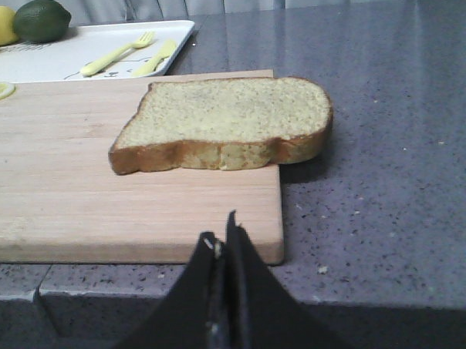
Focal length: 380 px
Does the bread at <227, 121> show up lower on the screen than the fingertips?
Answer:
no
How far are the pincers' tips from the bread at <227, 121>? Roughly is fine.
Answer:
15 cm
